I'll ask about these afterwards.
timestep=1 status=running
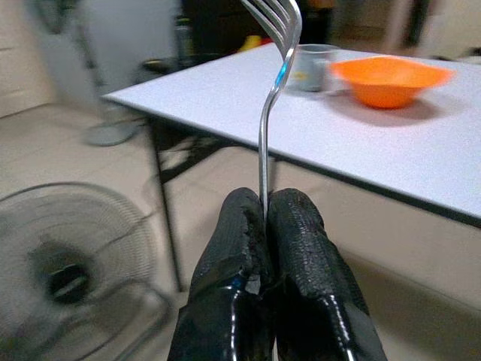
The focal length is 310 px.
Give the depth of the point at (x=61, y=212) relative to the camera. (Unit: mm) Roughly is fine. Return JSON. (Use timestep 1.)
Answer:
{"value_mm": 675}
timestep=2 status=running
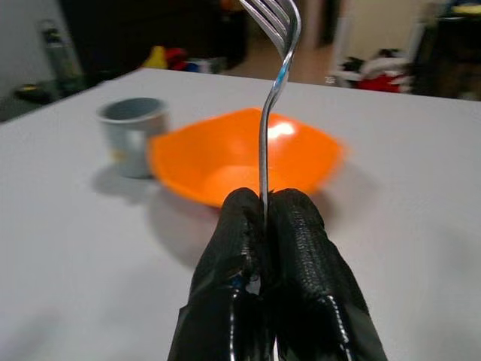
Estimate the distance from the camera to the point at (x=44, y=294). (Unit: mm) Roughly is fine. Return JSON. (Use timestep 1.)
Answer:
{"value_mm": 636}
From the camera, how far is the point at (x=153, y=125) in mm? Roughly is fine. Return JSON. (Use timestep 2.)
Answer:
{"value_mm": 332}
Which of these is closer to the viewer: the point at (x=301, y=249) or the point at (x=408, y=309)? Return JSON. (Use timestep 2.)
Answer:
{"value": "point at (x=301, y=249)"}
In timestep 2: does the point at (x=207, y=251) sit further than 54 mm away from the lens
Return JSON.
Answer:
{"value": true}
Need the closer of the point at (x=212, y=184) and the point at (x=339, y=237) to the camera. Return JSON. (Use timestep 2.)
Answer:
{"value": "point at (x=339, y=237)"}
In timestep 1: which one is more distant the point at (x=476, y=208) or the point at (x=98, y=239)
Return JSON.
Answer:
{"value": "point at (x=98, y=239)"}
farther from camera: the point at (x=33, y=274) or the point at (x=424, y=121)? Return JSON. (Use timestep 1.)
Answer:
{"value": "point at (x=33, y=274)"}
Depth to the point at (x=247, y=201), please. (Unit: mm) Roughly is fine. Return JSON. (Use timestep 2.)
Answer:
{"value_mm": 82}
